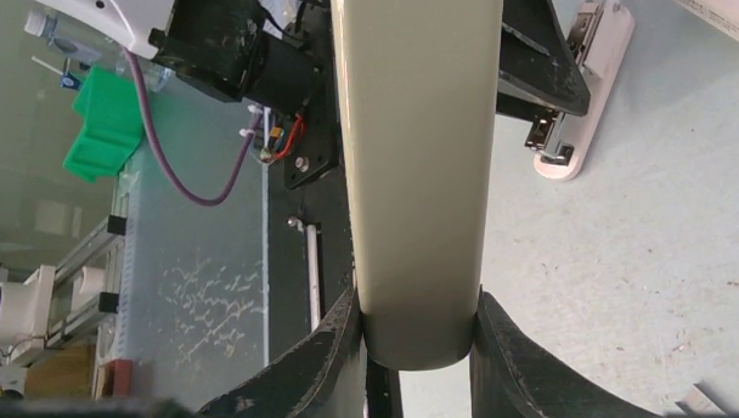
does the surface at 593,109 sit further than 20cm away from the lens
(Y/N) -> Y
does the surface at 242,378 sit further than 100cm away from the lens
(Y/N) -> N
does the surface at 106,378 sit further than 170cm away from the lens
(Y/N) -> N
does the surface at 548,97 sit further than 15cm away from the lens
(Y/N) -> Y
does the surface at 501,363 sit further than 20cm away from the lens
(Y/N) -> N
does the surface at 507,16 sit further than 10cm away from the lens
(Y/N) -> Y
